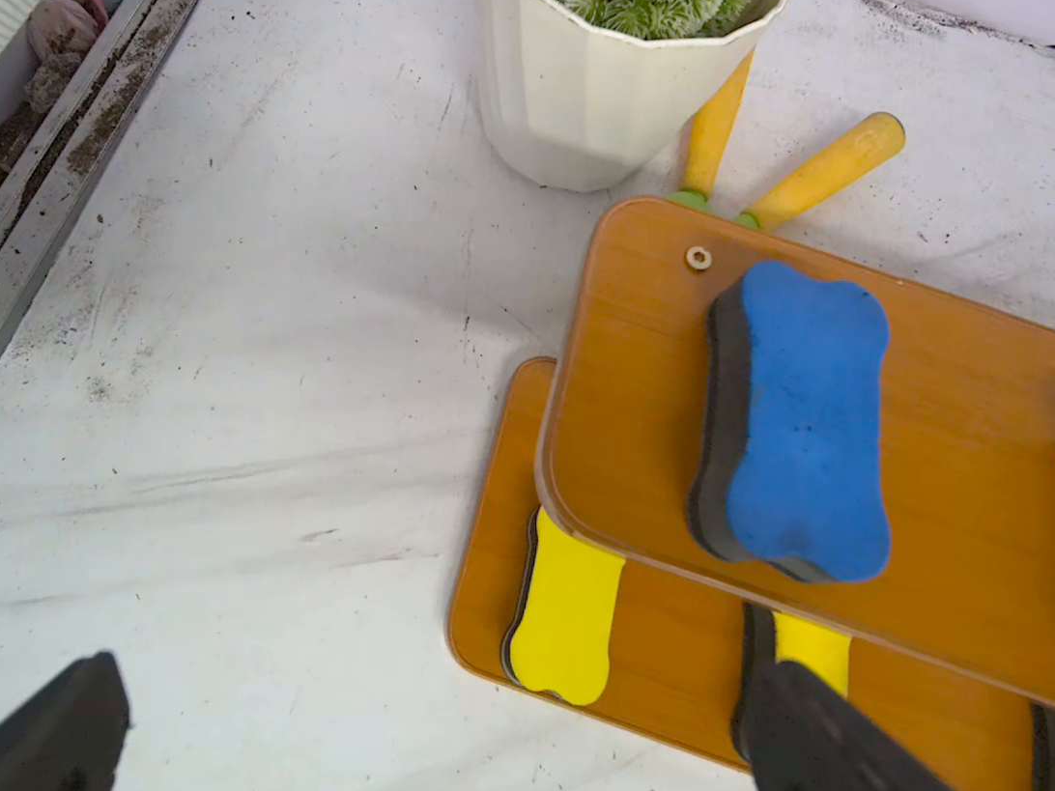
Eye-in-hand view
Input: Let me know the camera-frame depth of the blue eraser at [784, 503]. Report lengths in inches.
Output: The camera is 5.7 in from the blue eraser at [784, 503].
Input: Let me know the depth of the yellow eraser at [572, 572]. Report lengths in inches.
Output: The camera is 10.5 in from the yellow eraser at [572, 572].
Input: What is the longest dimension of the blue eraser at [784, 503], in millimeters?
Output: around 69 mm
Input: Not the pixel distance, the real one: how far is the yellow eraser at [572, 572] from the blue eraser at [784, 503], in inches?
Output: Somewhere around 5.3 in.
